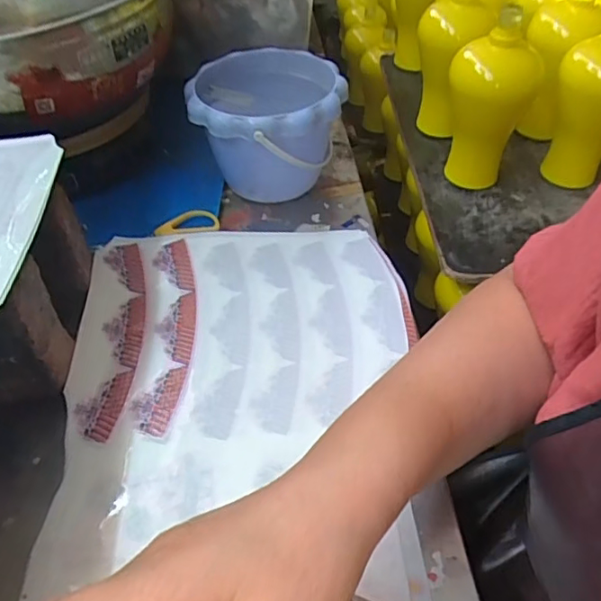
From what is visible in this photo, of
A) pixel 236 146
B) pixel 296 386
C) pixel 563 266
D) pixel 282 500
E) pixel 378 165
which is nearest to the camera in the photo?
pixel 282 500

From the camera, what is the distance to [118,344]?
460 mm

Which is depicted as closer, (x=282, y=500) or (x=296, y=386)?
(x=282, y=500)

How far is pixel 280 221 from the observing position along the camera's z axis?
22.24 inches

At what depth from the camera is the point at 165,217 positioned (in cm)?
60.5

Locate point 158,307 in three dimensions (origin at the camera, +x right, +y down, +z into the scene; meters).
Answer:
(-0.127, 0.006, 0.492)

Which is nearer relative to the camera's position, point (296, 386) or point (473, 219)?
point (296, 386)

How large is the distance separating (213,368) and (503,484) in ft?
0.82

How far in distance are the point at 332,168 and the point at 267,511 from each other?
0.48m

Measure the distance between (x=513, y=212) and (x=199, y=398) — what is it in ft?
1.54

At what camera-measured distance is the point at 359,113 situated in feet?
4.18

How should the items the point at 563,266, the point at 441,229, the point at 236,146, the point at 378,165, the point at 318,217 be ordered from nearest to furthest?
the point at 563,266, the point at 236,146, the point at 318,217, the point at 441,229, the point at 378,165

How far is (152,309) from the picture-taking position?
49.1cm

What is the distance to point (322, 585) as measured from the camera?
0.638 feet

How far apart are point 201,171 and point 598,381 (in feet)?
1.58

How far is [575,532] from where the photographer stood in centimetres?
22.8

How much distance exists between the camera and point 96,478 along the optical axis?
1.254ft

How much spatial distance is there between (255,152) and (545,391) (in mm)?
324

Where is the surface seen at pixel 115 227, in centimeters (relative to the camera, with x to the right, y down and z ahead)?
(-19.9, -7.9, 58.7)

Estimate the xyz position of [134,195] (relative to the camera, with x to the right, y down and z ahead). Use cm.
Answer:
(-18.3, -11.5, 60.3)

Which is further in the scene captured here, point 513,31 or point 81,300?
point 513,31

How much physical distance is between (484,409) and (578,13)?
0.63 meters

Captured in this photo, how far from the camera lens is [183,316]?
0.48 metres
